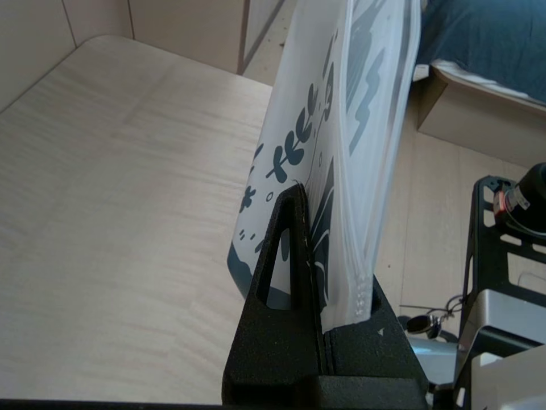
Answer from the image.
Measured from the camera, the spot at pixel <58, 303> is 25.3 cm away.
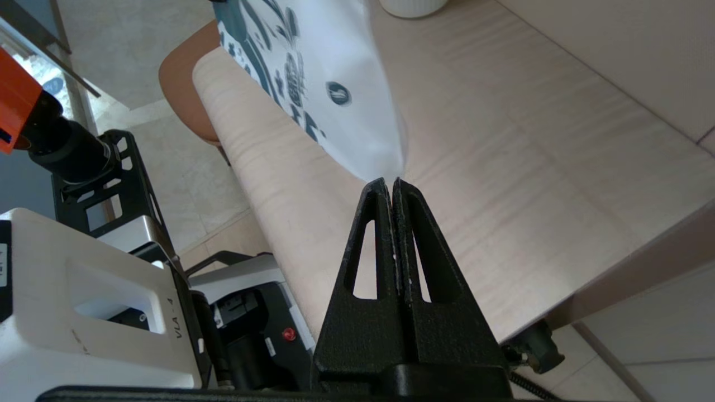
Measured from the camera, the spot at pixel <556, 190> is 29.2 cm away.
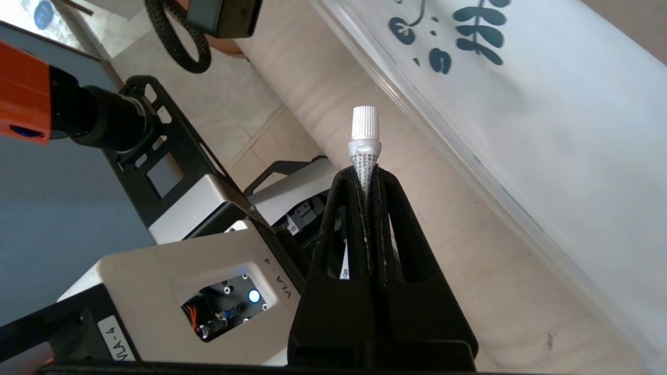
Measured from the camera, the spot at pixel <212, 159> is 55.4 cm away.
